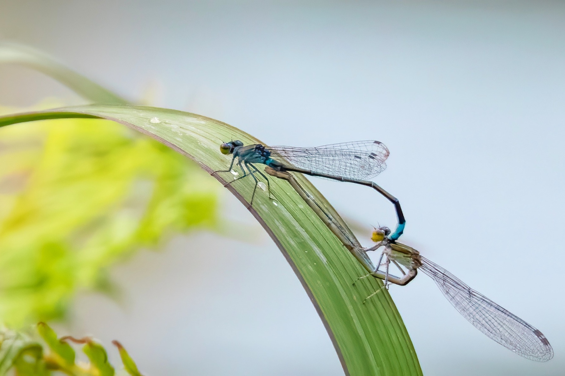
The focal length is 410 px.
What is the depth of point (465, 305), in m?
0.05
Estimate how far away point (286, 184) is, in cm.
4.8
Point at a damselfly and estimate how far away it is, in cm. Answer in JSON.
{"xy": [443, 280], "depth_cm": 5.5}
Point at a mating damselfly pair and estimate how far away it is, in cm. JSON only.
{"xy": [392, 251], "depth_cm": 5.5}
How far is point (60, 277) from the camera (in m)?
0.08
